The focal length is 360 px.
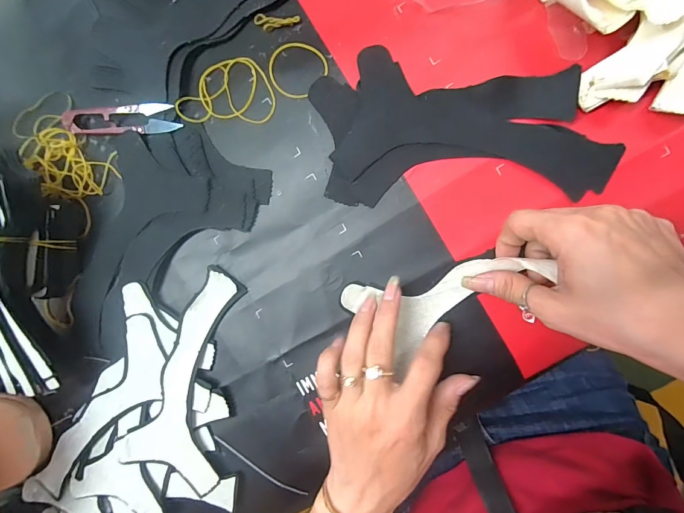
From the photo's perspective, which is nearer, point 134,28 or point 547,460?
point 134,28

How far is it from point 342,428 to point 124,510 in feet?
0.741

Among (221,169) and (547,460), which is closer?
(221,169)

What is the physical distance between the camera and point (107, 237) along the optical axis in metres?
0.309

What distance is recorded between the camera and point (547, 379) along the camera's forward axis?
374 mm

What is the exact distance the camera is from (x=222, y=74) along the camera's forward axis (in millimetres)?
288

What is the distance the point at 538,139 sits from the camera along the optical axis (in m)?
0.255

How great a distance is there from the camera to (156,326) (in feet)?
0.981

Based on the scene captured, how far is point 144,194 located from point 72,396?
0.202 metres

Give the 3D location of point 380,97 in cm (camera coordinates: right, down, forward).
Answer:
(2.9, -12.0, 26.8)

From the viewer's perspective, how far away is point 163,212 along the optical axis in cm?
29.5

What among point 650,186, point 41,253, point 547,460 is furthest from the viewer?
point 547,460

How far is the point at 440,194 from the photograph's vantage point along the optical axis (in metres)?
0.267

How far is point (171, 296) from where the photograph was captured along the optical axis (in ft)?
0.999

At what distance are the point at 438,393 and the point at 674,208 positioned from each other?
0.680 feet

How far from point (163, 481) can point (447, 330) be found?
0.901 ft

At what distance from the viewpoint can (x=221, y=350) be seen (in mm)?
301

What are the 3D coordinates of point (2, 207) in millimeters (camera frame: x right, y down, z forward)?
(-244, -35, 255)

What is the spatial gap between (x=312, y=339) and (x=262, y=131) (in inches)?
6.79

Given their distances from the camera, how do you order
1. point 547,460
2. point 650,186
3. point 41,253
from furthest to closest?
point 547,460 → point 41,253 → point 650,186

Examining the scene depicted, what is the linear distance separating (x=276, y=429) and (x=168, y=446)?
9.5 centimetres

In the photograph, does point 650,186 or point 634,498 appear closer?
point 650,186

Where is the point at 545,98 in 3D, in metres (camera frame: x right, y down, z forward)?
(0.142, -0.110, 0.248)
